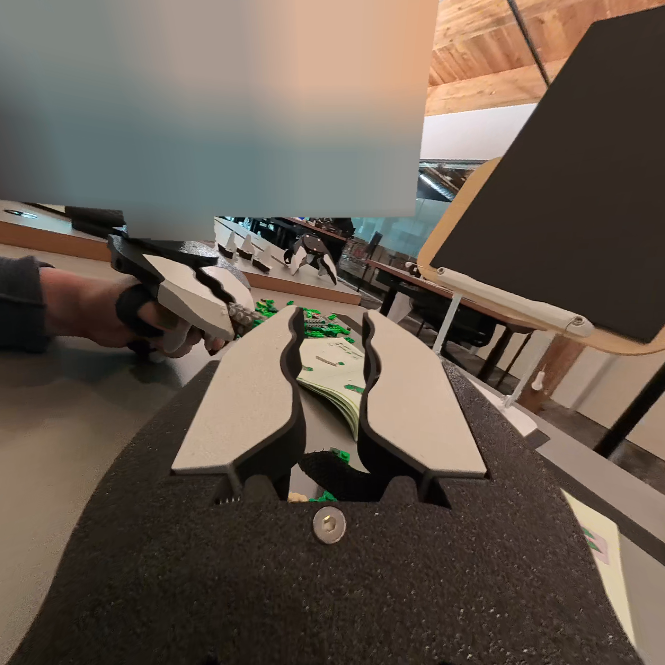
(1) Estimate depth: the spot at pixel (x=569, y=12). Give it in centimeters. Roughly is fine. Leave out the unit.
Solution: 265
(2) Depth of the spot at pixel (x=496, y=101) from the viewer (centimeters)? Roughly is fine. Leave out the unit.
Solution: 368
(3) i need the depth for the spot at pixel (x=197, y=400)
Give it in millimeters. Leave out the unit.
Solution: 78
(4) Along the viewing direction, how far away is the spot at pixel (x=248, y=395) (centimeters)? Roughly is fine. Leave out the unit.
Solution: 8
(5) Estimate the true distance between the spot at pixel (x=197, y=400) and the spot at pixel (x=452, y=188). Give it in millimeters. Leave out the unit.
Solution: 5517
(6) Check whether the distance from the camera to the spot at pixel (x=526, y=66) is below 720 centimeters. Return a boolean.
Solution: true
